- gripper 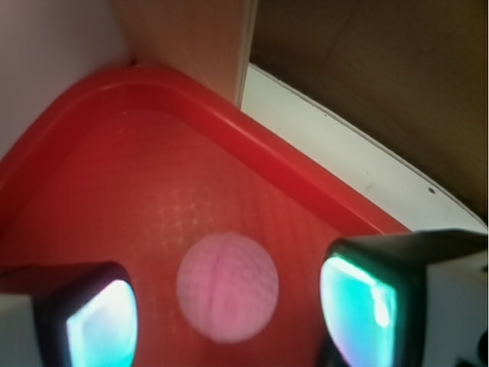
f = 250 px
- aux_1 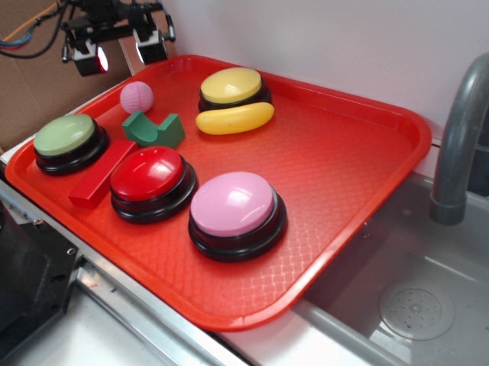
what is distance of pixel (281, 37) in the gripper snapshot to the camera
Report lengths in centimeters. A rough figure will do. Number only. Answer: 14
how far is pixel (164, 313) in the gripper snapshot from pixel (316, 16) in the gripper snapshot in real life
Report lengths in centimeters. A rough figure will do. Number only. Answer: 16
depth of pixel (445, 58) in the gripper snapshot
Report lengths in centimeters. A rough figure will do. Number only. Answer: 10
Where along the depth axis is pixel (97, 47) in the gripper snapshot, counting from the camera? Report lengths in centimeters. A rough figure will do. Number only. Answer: 13
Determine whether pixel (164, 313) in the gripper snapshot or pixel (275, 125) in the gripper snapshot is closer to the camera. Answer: pixel (164, 313) in the gripper snapshot
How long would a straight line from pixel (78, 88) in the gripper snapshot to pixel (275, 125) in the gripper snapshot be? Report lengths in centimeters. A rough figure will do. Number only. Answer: 11
